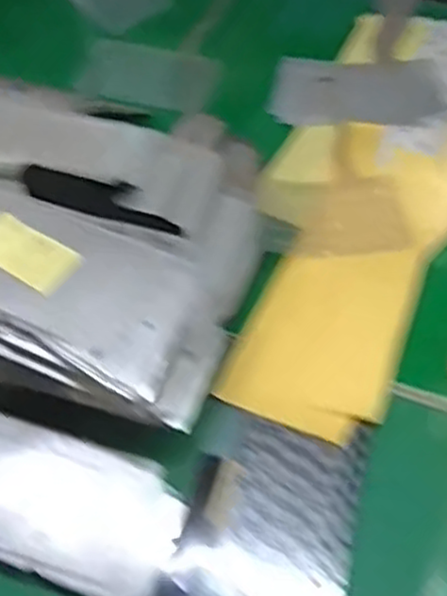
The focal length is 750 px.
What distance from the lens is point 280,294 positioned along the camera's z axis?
814mm

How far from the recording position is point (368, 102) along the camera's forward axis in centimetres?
103.4

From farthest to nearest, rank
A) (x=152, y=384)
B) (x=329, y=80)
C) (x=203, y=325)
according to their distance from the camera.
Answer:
(x=329, y=80) > (x=203, y=325) > (x=152, y=384)

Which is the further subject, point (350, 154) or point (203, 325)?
point (350, 154)

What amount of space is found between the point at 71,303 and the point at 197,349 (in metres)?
0.12

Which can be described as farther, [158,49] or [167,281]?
[158,49]

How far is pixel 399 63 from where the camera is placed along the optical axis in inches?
42.23

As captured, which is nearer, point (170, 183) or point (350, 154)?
point (170, 183)

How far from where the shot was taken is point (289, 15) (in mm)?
1275

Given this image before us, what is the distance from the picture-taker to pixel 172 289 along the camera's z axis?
2.171ft

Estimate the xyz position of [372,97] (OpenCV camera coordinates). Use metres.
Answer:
(0.193, -0.258, 1.038)

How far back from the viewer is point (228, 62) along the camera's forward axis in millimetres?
1128

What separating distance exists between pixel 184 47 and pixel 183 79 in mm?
43

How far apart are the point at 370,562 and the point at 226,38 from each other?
779 mm

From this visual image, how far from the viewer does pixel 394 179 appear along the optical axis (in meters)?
0.91

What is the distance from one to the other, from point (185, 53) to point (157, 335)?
583mm

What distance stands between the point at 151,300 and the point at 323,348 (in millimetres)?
210

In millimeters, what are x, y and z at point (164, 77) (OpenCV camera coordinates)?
(-83, -300, 1089)

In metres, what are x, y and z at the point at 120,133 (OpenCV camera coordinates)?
(-0.106, -0.165, 0.793)

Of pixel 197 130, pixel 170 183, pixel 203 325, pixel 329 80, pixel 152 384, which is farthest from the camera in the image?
pixel 329 80

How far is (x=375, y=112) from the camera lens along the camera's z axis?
102.9 centimetres

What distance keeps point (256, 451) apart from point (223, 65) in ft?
2.04

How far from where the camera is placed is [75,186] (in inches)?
29.33
